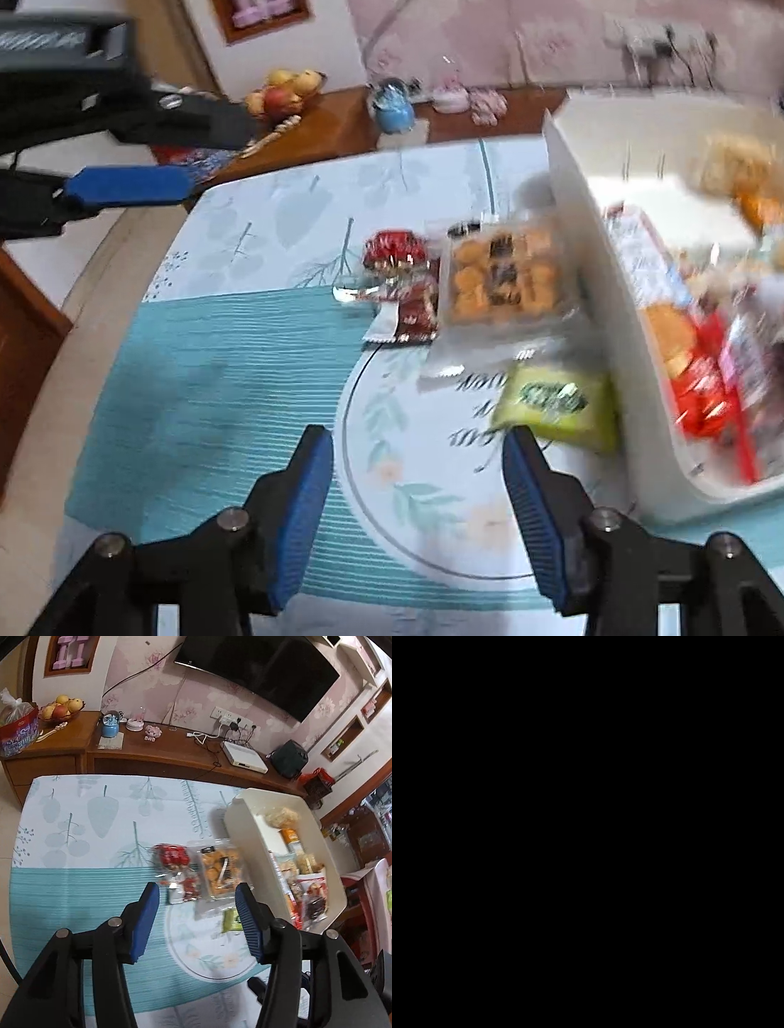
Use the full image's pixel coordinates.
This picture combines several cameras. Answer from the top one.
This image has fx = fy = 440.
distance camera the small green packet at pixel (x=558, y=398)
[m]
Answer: about 0.227 m
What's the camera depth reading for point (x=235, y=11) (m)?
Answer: about 0.973 m
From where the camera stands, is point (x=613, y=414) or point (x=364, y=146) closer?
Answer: point (x=613, y=414)
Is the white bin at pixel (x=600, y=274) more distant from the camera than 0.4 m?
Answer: nope
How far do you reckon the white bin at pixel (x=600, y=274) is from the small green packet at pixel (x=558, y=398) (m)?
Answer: about 0.074 m
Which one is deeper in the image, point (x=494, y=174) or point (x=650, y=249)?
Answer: point (x=494, y=174)
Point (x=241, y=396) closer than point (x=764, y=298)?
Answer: nope
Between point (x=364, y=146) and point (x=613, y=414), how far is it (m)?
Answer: about 0.944 m
